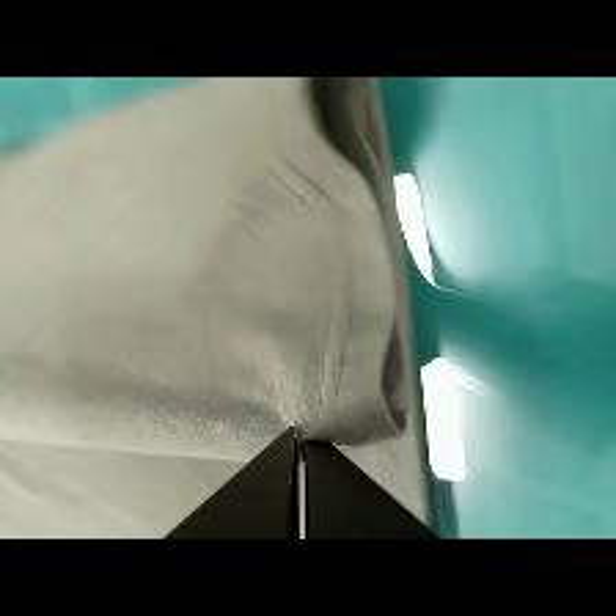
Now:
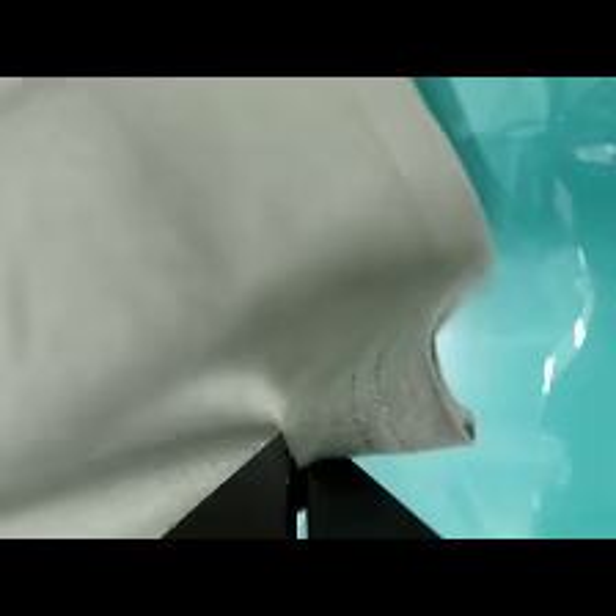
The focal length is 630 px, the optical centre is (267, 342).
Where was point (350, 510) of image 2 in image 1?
on the gripper
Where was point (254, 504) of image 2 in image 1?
on the gripper
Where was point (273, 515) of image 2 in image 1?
on the gripper
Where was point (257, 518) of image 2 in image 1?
on the gripper
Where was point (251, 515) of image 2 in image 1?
on the gripper
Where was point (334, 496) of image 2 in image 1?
on the gripper
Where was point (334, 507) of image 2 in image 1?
on the gripper
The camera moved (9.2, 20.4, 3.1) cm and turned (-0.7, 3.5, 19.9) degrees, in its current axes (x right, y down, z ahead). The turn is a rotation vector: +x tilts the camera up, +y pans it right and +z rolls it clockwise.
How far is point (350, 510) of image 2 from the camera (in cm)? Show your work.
Match in image 1: it moves with the camera, so can't triangulate
Depth ≈ 13.6 cm
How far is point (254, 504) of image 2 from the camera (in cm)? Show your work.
Match in image 1: it moves with the camera, so can't triangulate
Depth ≈ 14.0 cm
